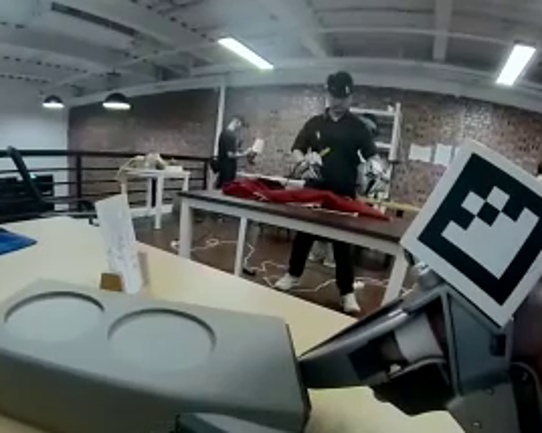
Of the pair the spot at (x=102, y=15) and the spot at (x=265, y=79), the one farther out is the spot at (x=265, y=79).
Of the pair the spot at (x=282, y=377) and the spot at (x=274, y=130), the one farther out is the spot at (x=274, y=130).
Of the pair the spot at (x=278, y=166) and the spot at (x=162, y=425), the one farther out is the spot at (x=278, y=166).
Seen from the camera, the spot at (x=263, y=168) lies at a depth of 523 centimetres.
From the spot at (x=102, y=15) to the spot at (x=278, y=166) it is 336 centimetres.
